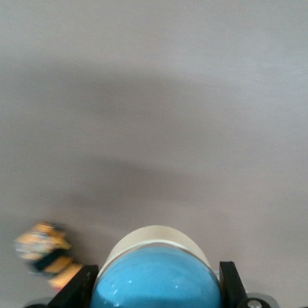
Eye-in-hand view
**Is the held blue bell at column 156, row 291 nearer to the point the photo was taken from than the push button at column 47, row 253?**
Yes.

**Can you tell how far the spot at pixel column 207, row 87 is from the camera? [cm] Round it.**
27

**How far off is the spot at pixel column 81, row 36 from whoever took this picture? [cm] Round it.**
28

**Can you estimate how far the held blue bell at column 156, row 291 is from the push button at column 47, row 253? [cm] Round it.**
22

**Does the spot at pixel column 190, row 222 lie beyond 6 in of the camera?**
Yes.

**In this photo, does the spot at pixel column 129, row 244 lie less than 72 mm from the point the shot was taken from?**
No.

